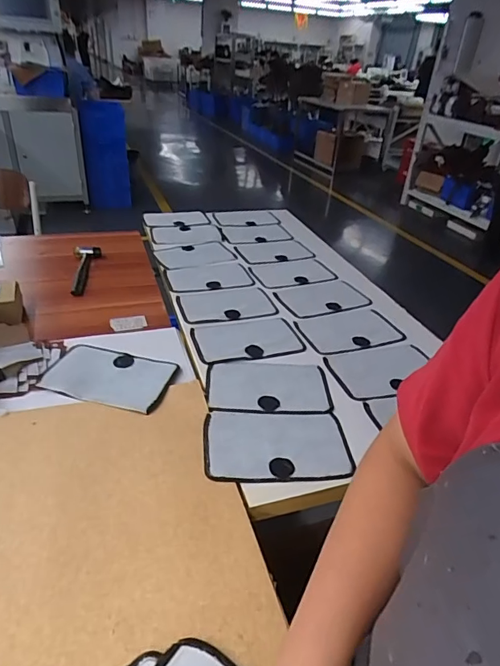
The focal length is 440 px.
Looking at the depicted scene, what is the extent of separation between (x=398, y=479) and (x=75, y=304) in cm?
82.8

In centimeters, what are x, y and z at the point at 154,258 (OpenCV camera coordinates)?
(-26.1, -20.2, 119.9)

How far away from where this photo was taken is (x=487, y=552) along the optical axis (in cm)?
18.7

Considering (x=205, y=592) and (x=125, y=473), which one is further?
(x=125, y=473)

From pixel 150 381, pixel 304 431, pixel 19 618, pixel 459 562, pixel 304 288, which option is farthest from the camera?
pixel 304 288

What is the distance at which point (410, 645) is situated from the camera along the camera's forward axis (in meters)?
0.21

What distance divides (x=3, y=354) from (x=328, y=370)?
22.92 inches

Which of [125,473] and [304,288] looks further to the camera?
[304,288]

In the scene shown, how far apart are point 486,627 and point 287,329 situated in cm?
78.0

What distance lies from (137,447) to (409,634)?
20.35 inches

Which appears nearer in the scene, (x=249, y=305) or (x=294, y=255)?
(x=249, y=305)

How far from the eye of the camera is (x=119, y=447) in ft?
2.16

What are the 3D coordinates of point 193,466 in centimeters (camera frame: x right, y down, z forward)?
(-8.1, 19.3, 63.9)

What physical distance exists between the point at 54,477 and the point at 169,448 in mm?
161

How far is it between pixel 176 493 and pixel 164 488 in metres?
0.02

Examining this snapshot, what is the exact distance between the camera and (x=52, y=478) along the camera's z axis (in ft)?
1.99

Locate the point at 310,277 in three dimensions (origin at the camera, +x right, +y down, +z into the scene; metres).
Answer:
(0.160, -0.146, 1.163)

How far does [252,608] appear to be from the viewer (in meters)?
0.48

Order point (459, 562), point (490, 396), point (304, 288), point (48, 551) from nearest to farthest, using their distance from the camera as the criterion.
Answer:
point (459, 562) < point (490, 396) < point (48, 551) < point (304, 288)

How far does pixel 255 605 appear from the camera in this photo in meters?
0.48

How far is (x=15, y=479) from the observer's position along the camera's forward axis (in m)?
0.60

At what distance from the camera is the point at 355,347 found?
0.91 m

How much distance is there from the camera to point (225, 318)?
975 mm
